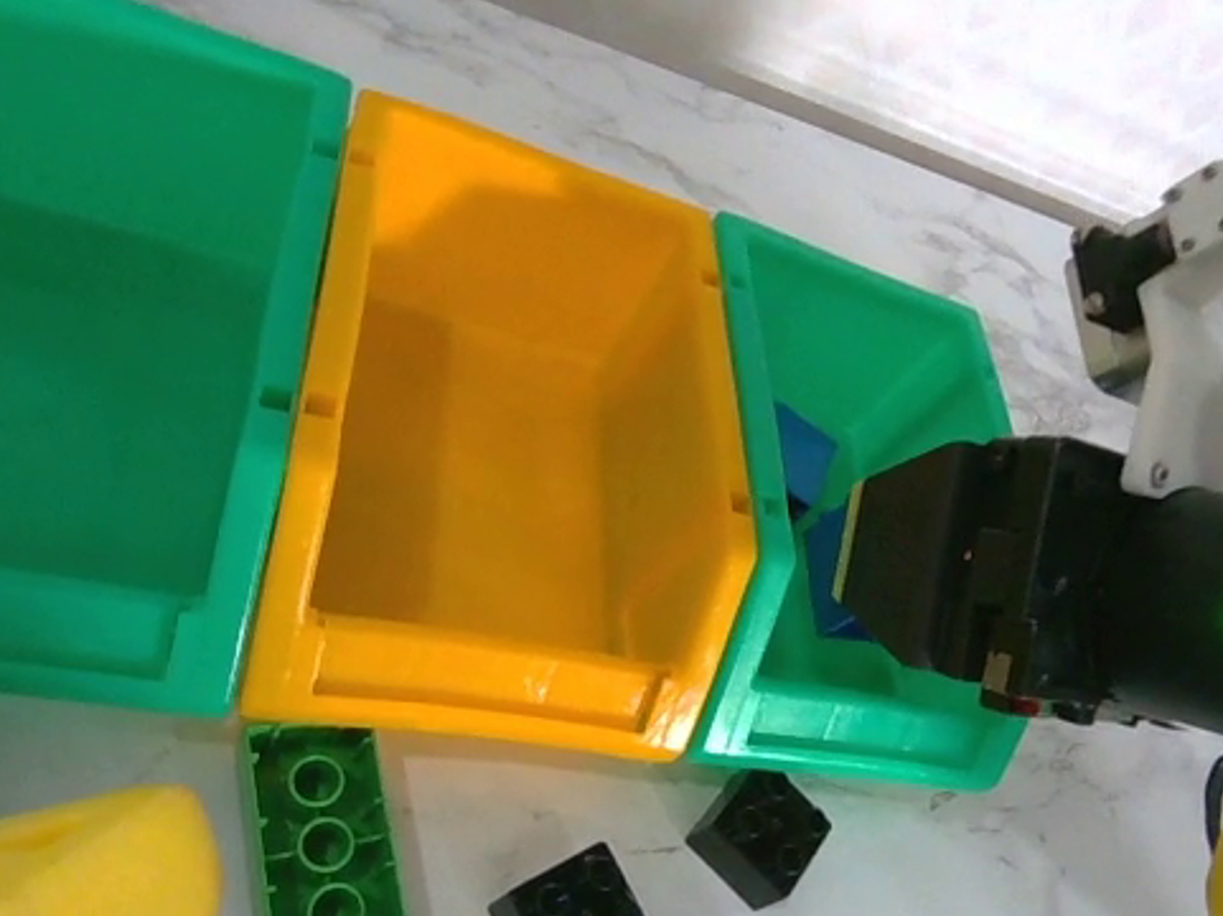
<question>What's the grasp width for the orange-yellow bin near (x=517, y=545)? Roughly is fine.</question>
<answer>12 centimeters</answer>
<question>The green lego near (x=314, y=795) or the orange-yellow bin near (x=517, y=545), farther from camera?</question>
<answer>The orange-yellow bin</answer>
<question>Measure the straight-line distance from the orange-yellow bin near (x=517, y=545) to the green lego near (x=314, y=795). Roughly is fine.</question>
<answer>11 centimeters</answer>
